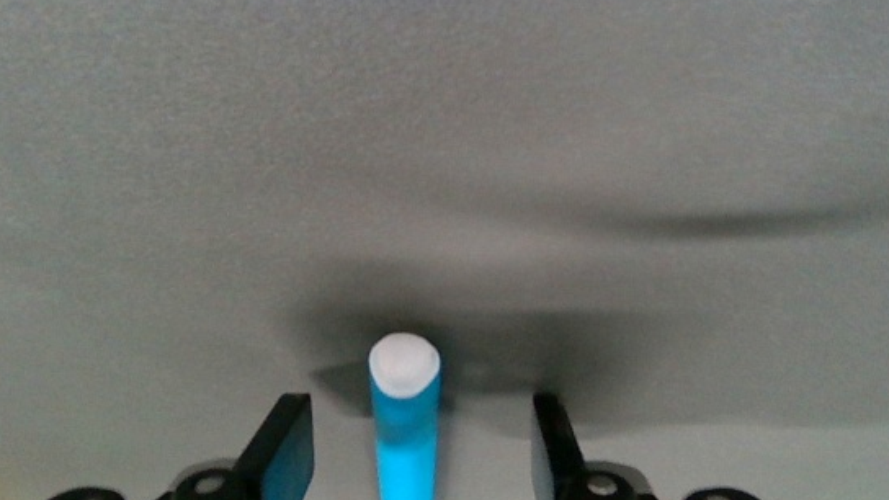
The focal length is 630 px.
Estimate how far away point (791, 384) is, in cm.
12.9
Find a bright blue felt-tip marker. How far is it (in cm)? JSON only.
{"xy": [404, 360], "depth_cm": 12.7}
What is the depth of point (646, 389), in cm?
13.6
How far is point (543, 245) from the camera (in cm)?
11.1
